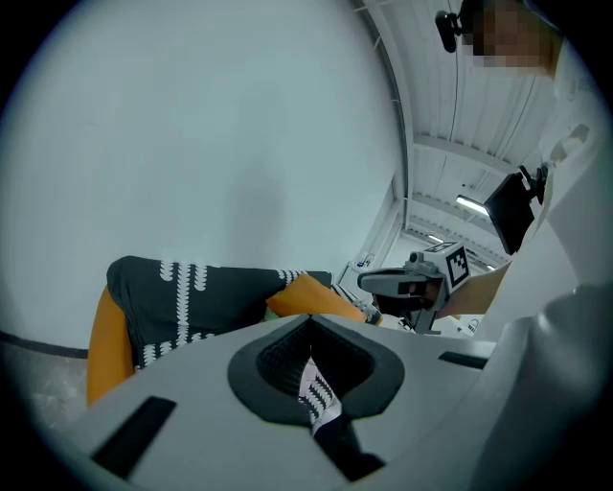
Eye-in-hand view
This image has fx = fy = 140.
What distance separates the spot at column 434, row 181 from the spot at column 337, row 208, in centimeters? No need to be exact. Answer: approx. 228 cm
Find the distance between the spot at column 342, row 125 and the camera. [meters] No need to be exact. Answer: approx. 0.75 m
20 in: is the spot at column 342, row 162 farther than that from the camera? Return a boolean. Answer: true
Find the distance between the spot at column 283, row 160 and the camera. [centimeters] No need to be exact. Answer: approx. 60 cm
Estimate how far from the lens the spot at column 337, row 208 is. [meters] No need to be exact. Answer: approx. 1.11 m
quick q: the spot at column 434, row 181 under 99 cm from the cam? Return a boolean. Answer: false
